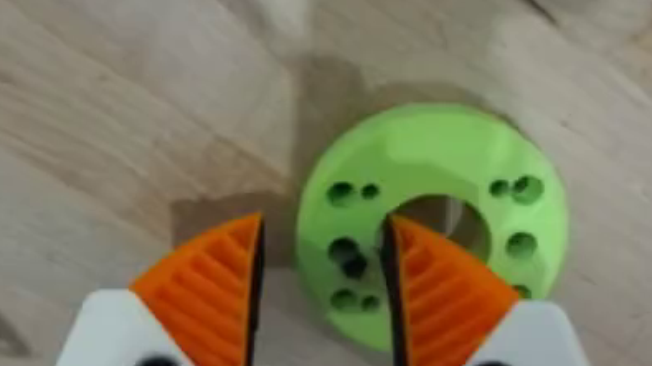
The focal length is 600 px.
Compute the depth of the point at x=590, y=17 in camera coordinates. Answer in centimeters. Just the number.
20

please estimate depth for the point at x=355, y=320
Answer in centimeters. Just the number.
21

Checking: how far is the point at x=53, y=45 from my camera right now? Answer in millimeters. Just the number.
195

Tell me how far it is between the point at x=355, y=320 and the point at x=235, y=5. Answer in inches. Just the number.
4

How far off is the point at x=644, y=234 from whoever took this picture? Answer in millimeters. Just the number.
220

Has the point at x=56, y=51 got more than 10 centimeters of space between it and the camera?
Yes

